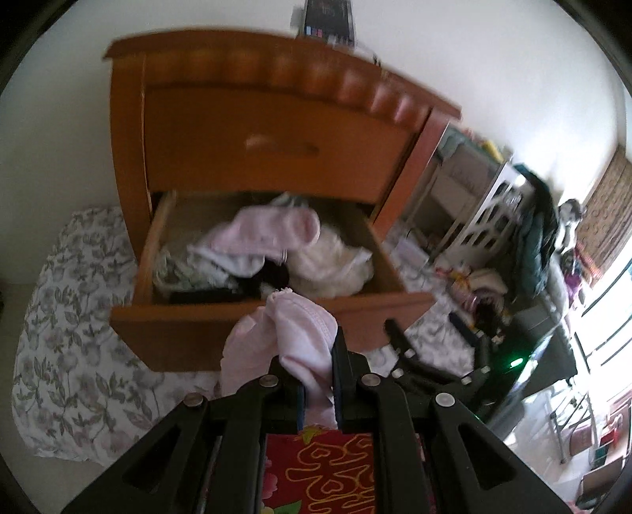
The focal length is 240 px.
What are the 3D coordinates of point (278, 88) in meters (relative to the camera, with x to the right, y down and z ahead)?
(-0.043, -0.214, 0.222)

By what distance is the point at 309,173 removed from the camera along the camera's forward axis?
333mm

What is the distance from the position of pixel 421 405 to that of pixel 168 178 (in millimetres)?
356

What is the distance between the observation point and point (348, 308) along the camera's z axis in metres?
0.248

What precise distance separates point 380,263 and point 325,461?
0.305 metres

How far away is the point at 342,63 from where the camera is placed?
0.626ft

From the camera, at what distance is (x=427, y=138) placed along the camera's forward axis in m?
0.313

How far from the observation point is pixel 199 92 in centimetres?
19.8

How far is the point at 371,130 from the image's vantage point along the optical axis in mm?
296

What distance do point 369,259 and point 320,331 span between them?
0.300 metres

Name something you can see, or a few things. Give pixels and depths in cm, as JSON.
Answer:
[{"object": "red patterned mat", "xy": [336, 475], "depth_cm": 18.9}]

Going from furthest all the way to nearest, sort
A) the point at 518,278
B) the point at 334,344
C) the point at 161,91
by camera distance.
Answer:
the point at 518,278
the point at 161,91
the point at 334,344

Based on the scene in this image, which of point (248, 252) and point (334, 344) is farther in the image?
point (248, 252)

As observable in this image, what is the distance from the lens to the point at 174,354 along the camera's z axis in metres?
0.230

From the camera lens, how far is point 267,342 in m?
0.107

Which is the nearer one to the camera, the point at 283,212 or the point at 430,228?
the point at 283,212

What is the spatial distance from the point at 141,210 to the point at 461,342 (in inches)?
32.85

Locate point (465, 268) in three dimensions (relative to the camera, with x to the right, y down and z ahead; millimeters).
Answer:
(611, -12, 847)
